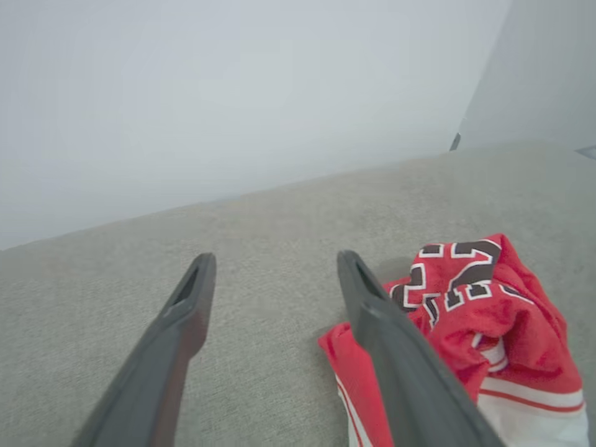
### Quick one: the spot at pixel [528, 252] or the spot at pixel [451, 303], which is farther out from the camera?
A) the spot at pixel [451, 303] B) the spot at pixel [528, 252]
B) the spot at pixel [528, 252]

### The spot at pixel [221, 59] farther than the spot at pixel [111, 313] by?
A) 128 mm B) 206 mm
A) 128 mm

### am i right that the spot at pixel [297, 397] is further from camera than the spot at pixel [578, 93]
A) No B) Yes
A) No

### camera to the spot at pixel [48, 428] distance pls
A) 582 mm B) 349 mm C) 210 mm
C) 210 mm

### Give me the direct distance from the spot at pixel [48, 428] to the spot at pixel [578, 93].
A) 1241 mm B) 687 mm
A) 1241 mm

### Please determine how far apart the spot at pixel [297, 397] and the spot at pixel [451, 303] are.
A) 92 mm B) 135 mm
B) 135 mm

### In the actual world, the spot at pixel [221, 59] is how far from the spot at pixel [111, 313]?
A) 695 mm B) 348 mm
B) 348 mm

